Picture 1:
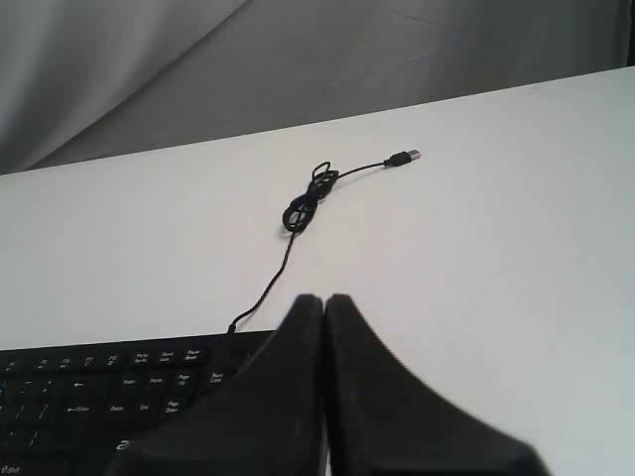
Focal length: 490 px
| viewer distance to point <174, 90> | 1084 mm |
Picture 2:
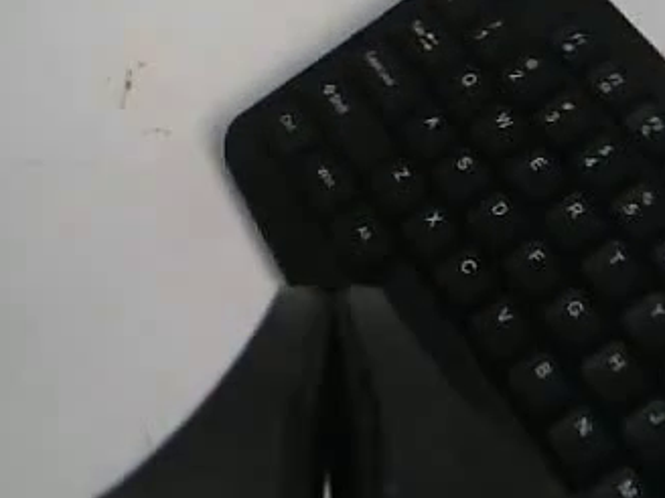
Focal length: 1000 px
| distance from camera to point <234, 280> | 350 mm |
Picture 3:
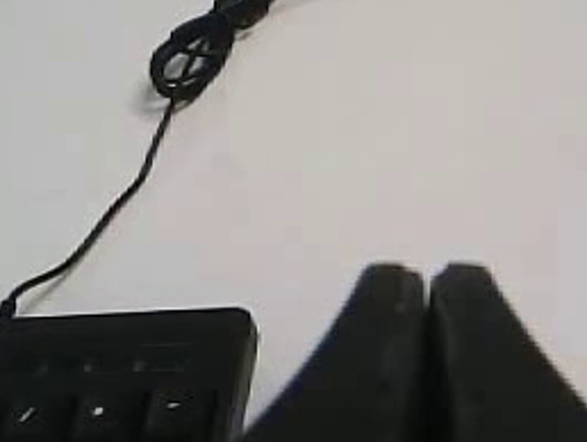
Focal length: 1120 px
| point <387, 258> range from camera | 376 mm |
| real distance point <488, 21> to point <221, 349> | 225 mm |
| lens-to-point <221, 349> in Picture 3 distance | 324 mm |
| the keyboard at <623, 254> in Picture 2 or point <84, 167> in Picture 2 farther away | point <84, 167> in Picture 2 |
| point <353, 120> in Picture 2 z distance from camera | 336 mm |
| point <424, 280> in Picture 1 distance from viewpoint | 373 mm |
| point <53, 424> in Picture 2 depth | 352 mm |
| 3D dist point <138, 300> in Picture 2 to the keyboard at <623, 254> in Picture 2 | 165 mm |
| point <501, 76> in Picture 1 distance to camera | 1009 mm |
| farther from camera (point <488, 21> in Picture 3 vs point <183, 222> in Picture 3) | point <488, 21> in Picture 3 |
